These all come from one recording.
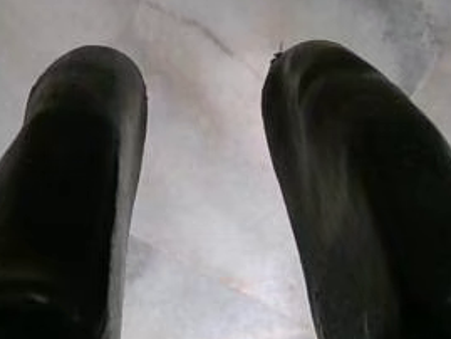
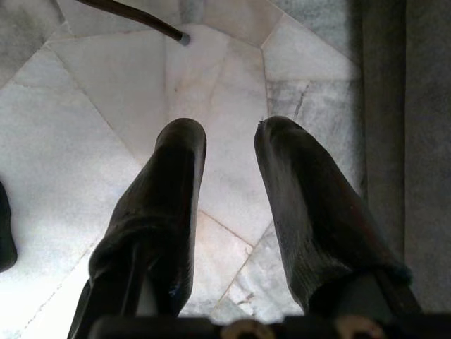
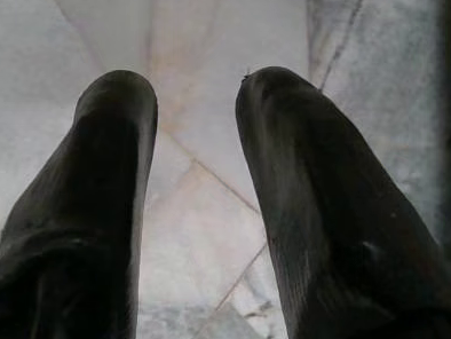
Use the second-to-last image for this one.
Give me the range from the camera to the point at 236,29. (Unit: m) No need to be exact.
0.67
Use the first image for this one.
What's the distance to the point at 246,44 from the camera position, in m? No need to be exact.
0.68
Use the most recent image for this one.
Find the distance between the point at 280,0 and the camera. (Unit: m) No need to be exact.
0.71
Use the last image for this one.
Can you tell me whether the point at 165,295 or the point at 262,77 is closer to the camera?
point at 262,77
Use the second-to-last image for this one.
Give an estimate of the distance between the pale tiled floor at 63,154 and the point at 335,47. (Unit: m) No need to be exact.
0.69
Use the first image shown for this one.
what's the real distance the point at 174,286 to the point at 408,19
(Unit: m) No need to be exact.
0.36
